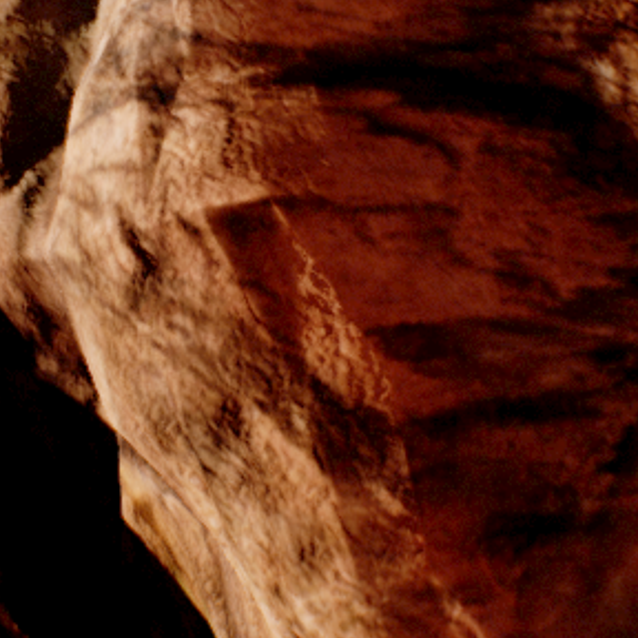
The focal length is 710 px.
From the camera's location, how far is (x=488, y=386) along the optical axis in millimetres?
4114

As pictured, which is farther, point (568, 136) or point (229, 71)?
point (568, 136)

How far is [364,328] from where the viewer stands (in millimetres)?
3699

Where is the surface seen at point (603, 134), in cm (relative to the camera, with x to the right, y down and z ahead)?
(200, -135, 522)

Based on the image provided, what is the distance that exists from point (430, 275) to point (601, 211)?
5.44 feet

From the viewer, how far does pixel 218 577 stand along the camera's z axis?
554cm

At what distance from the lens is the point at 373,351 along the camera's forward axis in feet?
12.1

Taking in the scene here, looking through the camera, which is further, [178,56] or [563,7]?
[563,7]

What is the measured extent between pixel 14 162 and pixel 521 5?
4.46 metres

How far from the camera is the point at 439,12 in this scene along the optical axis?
200 inches

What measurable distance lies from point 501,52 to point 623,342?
7.21 feet

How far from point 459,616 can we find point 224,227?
236 cm

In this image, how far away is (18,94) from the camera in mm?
5960

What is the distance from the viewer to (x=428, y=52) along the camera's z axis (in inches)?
194

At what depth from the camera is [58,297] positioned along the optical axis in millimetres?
6303

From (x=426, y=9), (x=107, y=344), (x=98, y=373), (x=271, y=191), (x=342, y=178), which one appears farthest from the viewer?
(x=426, y=9)

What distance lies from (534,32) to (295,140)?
2.45 metres

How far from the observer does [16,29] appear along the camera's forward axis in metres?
5.93

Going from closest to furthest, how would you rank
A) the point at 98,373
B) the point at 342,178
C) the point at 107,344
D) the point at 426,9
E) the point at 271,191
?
the point at 271,191 < the point at 342,178 < the point at 107,344 < the point at 98,373 < the point at 426,9

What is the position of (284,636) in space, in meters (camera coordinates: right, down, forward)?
(-0.23, 1.78, 4.33)

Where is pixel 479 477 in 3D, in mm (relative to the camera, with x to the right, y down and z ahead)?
(834, 820, 4110)

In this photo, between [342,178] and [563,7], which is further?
[563,7]

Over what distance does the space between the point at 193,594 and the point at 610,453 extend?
11.7 ft
